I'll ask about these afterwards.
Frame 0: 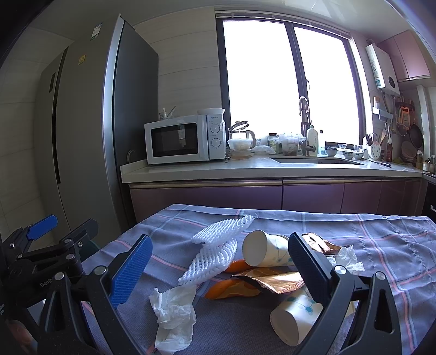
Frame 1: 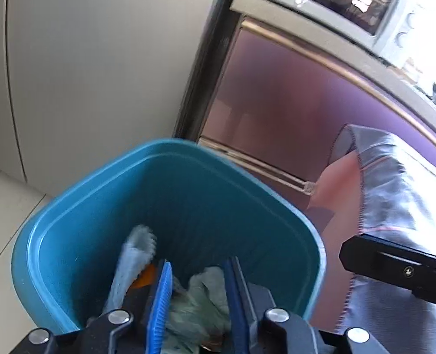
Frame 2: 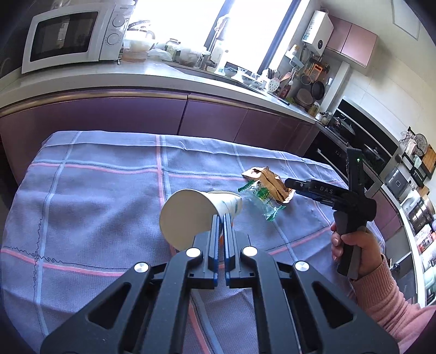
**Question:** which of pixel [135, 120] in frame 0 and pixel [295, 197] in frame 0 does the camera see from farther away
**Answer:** pixel [135, 120] in frame 0

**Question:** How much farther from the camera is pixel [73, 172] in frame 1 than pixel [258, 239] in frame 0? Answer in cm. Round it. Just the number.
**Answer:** 48

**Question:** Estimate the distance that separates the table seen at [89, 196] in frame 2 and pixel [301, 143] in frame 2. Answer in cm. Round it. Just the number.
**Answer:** 169

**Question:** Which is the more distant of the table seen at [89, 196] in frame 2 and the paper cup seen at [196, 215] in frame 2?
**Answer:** table

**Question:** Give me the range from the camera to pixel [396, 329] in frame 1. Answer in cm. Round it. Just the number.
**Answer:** 12

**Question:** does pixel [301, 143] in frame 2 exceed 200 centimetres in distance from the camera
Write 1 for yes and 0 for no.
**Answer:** 0

